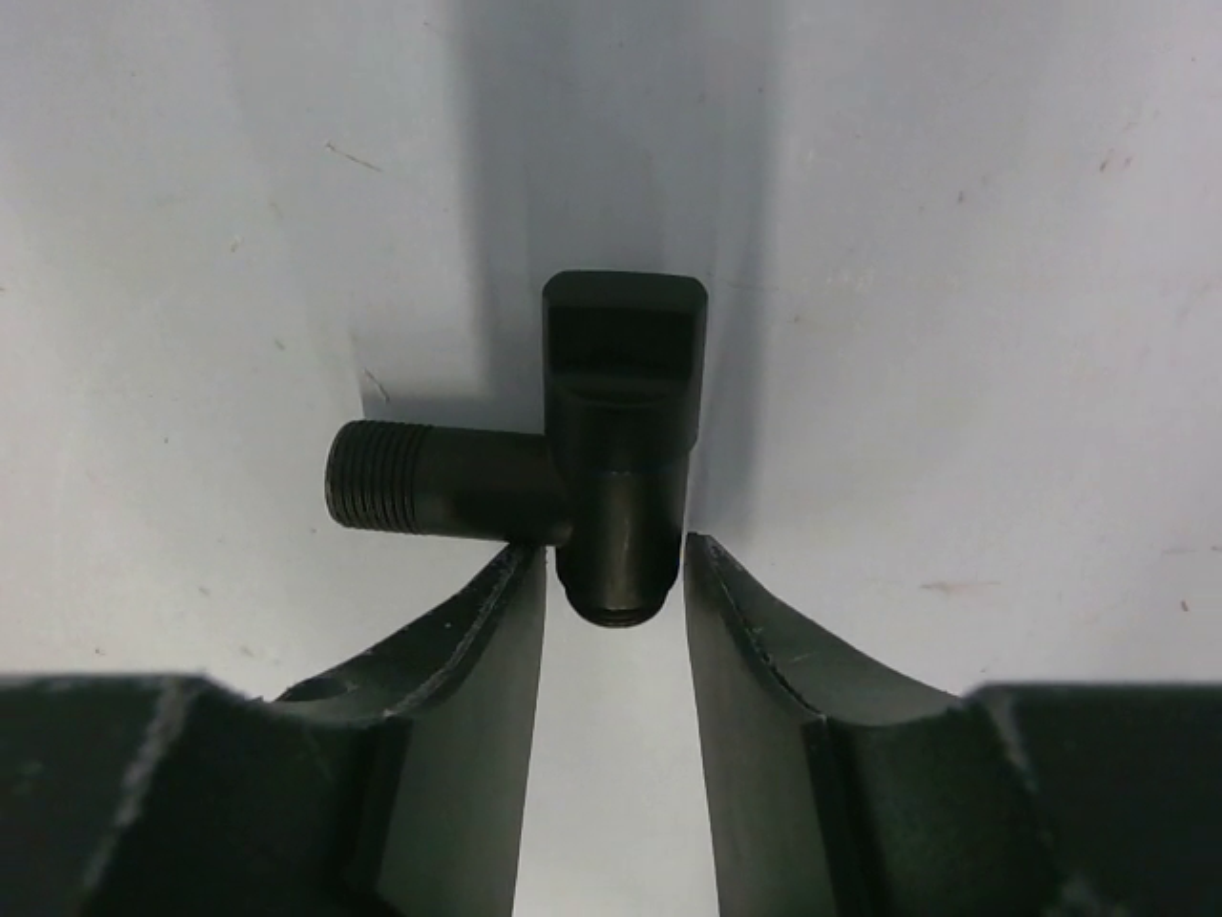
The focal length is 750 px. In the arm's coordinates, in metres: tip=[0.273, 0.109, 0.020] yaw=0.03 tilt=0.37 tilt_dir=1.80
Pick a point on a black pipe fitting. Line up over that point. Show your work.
Black pipe fitting: pixel (596, 488)
Where the gripper would land: (613, 548)
Gap right in the image ~ -0.001 m
Gap up in the image ~ 0.026 m
Image right, in the arm's axes = (cos(yaw), sin(yaw)) = (cos(0.03), sin(0.03)) = (1.000, 0.030)
Image up, in the arm's axes = (-sin(yaw), cos(yaw)) = (-0.030, 1.000)
Move = gap right * image right + gap up * image up = -0.001 * (1.000, 0.030) + 0.026 * (-0.030, 1.000) = (-0.002, 0.026) m
New position = tip + move = (0.273, 0.109) + (-0.002, 0.026) = (0.271, 0.135) m
Length of the move = sqrt((-0.002)**2 + 0.026**2) = 0.026 m
Lined up to begin with (within 0.02 m)? 0.026 >= 0.02, so no
